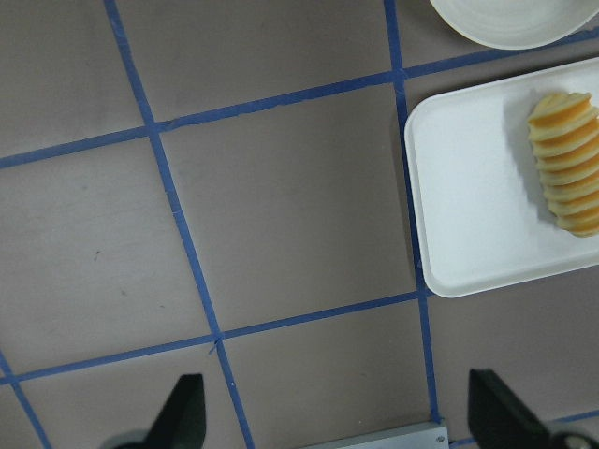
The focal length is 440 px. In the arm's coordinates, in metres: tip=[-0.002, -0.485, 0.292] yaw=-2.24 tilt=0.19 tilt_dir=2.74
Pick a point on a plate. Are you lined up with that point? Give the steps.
Plate: pixel (489, 234)
Spot straight below the gripper: (298, 197)
Error right in the picture ≈ 0.207 m
Error up in the picture ≈ -0.049 m
Picture right, in the arm's axes = (cos(yaw), sin(yaw)) = (cos(-2.24), sin(-2.24)) = (-0.620, -0.784)
Picture up, in the arm's axes = (-sin(yaw), cos(yaw)) = (0.784, -0.620)
Move = error right × picture right + error up × picture up = 0.207 × (-0.620, -0.784) + (-0.049) × (0.784, -0.620) = (-0.167, -0.132) m
Target = tip + move = (-0.002, -0.485) + (-0.167, -0.132) = (-0.169, -0.617) m
Distance to move = √((-0.167)² + (-0.132)²) = 0.213 m
Lined up (within 0.02 m)? 0.213 ≥ 0.02, so no
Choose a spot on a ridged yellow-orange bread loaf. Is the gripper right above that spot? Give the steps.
Ridged yellow-orange bread loaf: pixel (562, 122)
Spot straight below the gripper: (298, 197)
Error right in the picture ≈ 0.242 m
Error up in the picture ≈ 0.071 m
Picture right, in the arm's axes = (cos(yaw), sin(yaw)) = (cos(-2.24), sin(-2.24)) = (-0.620, -0.784)
Picture up, in the arm's axes = (-sin(yaw), cos(yaw)) = (0.784, -0.620)
Move = error right × picture right + error up × picture up = 0.242 × (-0.620, -0.784) + 0.071 × (0.784, -0.620) = (-0.094, -0.234) m
Target = tip + move = (-0.002, -0.485) + (-0.094, -0.234) = (-0.096, -0.719) m
Distance to move = √((-0.094)² + (-0.234)²) = 0.252 m
Lined up (within 0.02 m)? 0.252 ≥ 0.02, so no
